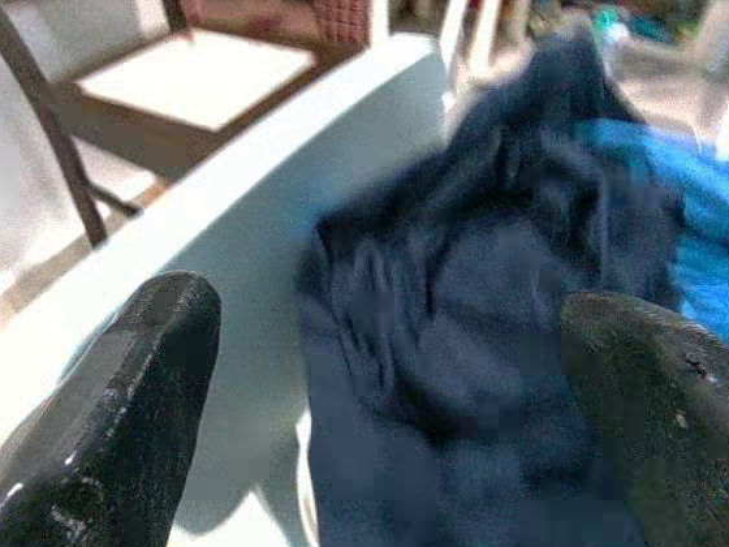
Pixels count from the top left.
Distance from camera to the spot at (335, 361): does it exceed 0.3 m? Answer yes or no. No
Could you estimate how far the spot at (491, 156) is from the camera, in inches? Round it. 10 in
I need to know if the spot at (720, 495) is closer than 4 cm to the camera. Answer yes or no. No
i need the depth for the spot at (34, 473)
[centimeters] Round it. 5 cm
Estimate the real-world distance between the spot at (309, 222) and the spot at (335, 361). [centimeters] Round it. 12 cm
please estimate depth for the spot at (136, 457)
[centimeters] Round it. 7 cm
